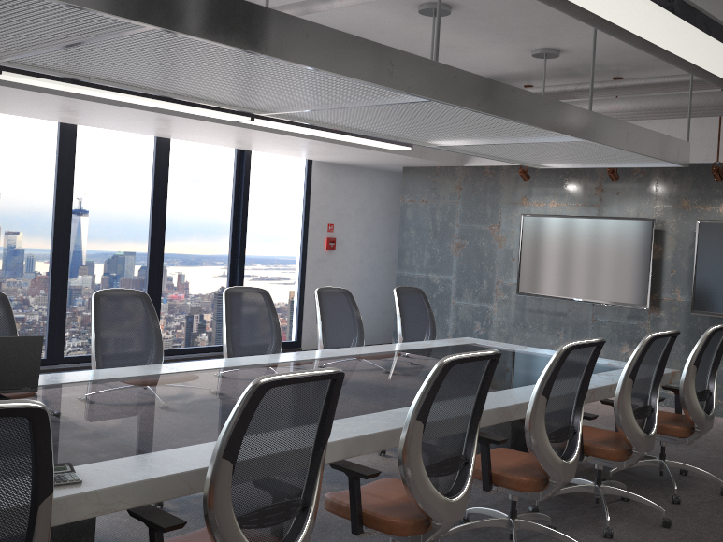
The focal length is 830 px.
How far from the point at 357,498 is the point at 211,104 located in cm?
245

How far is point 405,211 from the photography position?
1104 centimetres

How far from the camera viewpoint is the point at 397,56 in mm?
3874

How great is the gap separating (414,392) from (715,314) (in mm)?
4777

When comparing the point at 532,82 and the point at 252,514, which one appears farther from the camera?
the point at 532,82

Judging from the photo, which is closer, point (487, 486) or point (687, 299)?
point (487, 486)

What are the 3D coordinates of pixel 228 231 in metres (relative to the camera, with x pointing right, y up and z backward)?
(-1.64, 0.49, -10.23)

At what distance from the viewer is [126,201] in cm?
916

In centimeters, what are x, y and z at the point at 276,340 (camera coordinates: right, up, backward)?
(-63, -51, -614)

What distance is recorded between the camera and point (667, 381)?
232 inches

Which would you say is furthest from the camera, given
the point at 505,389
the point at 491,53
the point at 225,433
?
the point at 491,53

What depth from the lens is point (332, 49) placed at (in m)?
3.56

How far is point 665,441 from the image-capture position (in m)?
5.66

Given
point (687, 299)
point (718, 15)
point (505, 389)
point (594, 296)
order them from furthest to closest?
1. point (594, 296)
2. point (687, 299)
3. point (718, 15)
4. point (505, 389)

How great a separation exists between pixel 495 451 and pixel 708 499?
1865 mm

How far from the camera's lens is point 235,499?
107 inches

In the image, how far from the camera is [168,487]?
2842 millimetres

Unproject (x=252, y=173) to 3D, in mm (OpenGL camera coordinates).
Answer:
(-1368, 1223, -10347)

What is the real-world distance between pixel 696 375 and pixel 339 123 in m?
2.92

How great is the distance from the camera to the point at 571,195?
9.37m

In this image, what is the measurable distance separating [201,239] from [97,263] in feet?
4.50

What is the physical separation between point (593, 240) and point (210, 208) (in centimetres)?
448

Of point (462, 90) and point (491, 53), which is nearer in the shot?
point (462, 90)
